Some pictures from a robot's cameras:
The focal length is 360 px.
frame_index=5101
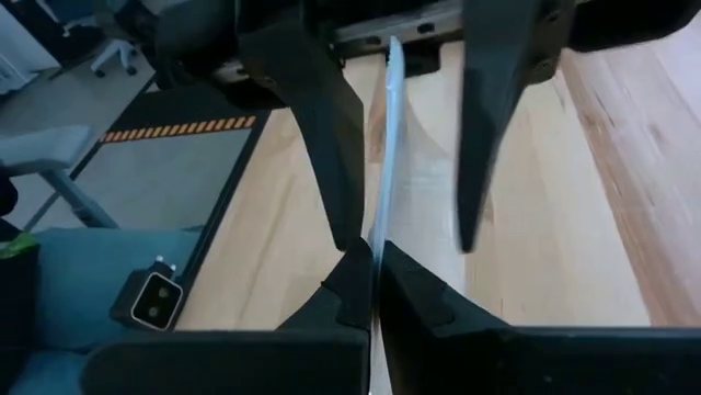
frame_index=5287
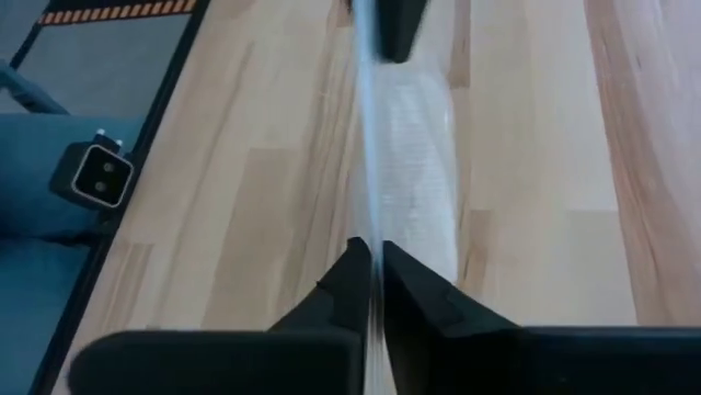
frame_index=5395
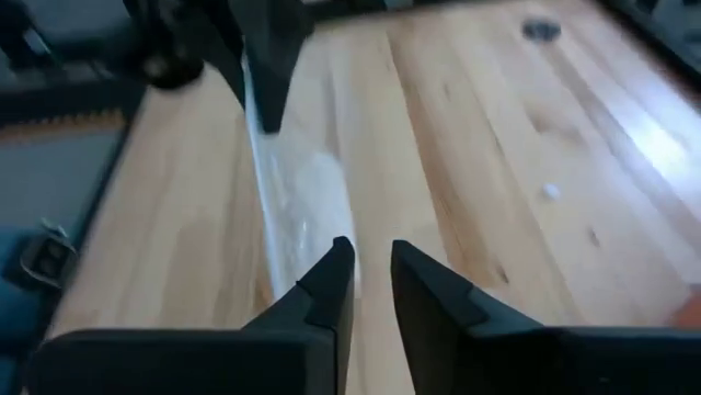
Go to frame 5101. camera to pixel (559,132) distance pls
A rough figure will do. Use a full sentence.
From where the picture was taken, pixel (559,132) is about 36 cm away.

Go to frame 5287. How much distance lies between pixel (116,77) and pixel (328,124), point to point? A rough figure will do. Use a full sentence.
The distance separating pixel (116,77) and pixel (328,124) is roughly 177 cm.

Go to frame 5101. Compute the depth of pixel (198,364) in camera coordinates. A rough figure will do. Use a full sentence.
The camera depth at pixel (198,364) is 3 cm.

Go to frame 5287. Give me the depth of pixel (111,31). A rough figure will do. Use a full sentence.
Seen from the camera, pixel (111,31) lies at a depth of 181 cm.

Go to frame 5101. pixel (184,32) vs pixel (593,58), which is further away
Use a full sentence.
When pixel (184,32) and pixel (593,58) are compared by camera distance, the farther is pixel (593,58).

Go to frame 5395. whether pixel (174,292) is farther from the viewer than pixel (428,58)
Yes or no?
no

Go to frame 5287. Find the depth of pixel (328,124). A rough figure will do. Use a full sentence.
The range from the camera to pixel (328,124) is 31 cm.

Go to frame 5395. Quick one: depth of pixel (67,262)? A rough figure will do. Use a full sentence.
The camera's distance to pixel (67,262) comes out to 36 cm.

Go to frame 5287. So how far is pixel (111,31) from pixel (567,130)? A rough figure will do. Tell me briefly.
Straight-line distance, pixel (111,31) to pixel (567,130): 223 cm.

